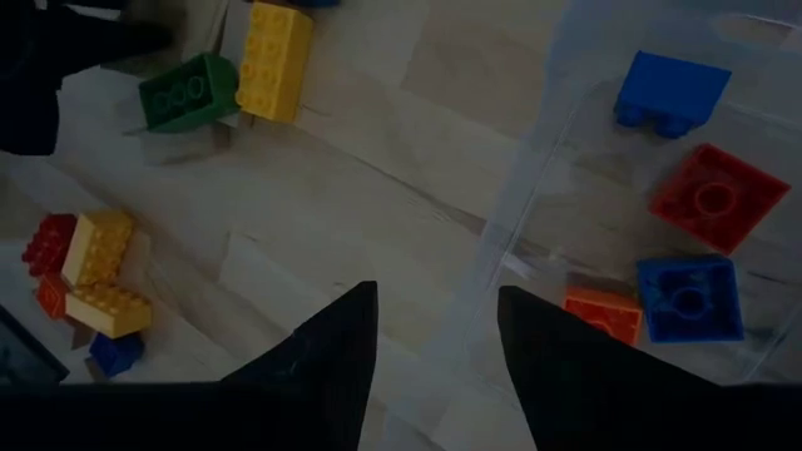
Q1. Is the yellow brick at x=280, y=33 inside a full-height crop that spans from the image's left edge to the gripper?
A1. yes

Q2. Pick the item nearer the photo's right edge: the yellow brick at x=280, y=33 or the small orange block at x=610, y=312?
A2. the small orange block

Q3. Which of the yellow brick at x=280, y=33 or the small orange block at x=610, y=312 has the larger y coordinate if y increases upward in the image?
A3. the yellow brick

